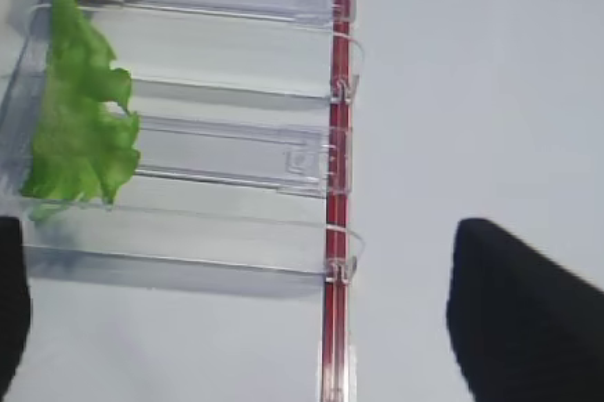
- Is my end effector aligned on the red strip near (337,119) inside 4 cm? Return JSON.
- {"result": false}
